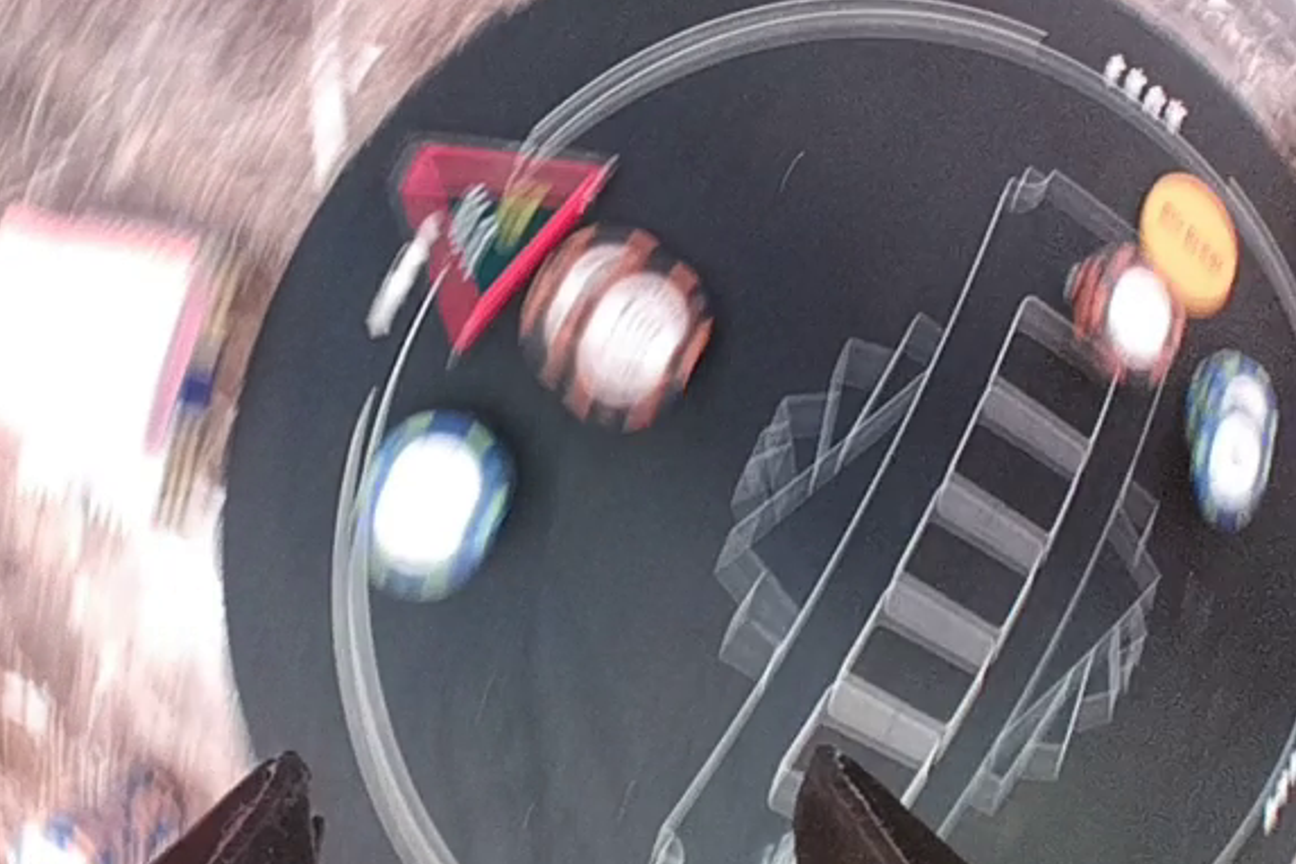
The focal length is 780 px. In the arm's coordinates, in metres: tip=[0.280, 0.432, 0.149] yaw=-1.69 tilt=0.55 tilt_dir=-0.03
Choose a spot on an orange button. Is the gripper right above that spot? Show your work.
Orange button: at (1190, 240)
Spot straight below the gripper: (585, 630)
Gap right in the image ~ 0.230 m
Gap up in the image ~ 0.125 m
Image right, in the arm's axes = (cos(yaw), sin(yaw)) = (cos(-1.69), sin(-1.69)) = (-0.119, -0.993)
Image up, in the arm's axes = (-sin(yaw), cos(yaw)) = (0.993, -0.119)
Move = gap right * image right + gap up * image up = 0.230 * (-0.119, -0.993) + 0.125 * (0.993, -0.119) = (0.097, -0.243) m
New position = tip + move = (0.280, 0.432) + (0.097, -0.243) = (0.377, 0.189) m
Length of the move = sqrt(0.097**2 + (-0.243)**2) = 0.262 m
Lined up (within 0.02 m)? 0.262 >= 0.02, so no
